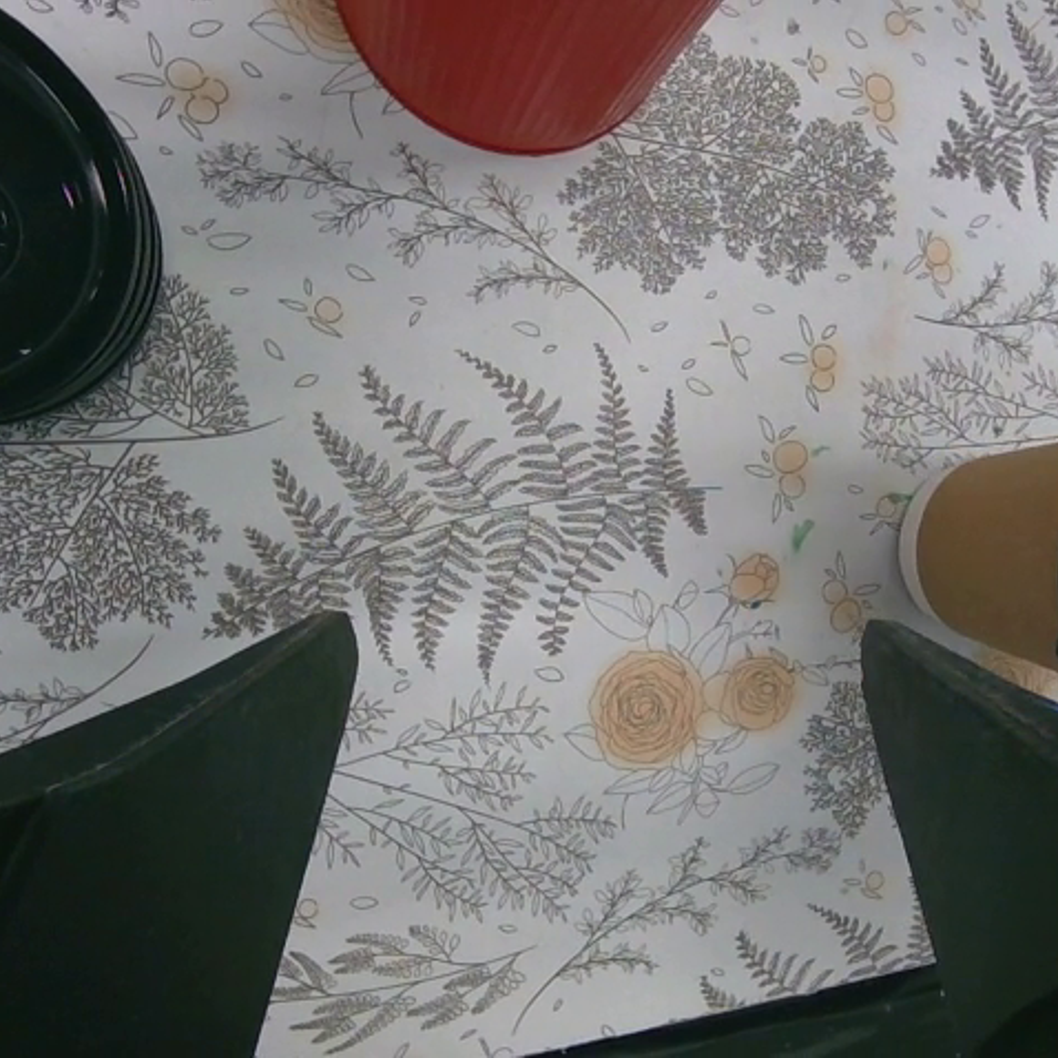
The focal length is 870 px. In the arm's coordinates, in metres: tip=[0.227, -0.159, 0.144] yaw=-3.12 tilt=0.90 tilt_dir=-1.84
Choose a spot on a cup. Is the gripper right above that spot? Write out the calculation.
Cup: at (514, 74)
Where the gripper would land: (472, 580)
Offset right in the image ≈ 0.002 m
Offset up in the image ≈ 0.131 m
Image right, in the arm's axes = (cos(yaw), sin(yaw)) = (cos(-3.12), sin(-3.12)) = (-1.000, -0.022)
Image up, in the arm's axes = (-sin(yaw), cos(yaw)) = (0.022, -1.000)
Move = offset right * image right + offset up * image up = 0.002 * (-1.000, -0.022) + 0.131 * (0.022, -1.000) = (0.001, -0.131) m
Target = tip + move = (0.227, -0.159) + (0.001, -0.131) = (0.228, -0.290) m
Length of the move = sqrt(0.001^2 + (-0.131)^2) = 0.131 m
Lined up (within 0.02 m)? 0.131 >= 0.02, so no
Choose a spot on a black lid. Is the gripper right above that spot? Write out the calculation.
Black lid: at (43, 249)
Where the gripper would land: (472, 580)
Offset right in the image ≈ -0.103 m
Offset up in the image ≈ 0.080 m
Image right, in the arm's axes = (cos(yaw), sin(yaw)) = (cos(-3.12), sin(-3.12)) = (-1.000, -0.022)
Image up, in the arm's axes = (-sin(yaw), cos(yaw)) = (0.022, -1.000)
Move = offset right * image right + offset up * image up = -0.103 * (-1.000, -0.022) + 0.080 * (0.022, -1.000) = (0.105, -0.078) m
Target = tip + move = (0.227, -0.159) + (0.105, -0.078) = (0.332, -0.237) m
Length of the move = sqrt(0.105^2 + (-0.078)^2) = 0.131 m
Lined up (within 0.02 m)? 0.131 >= 0.02, so no
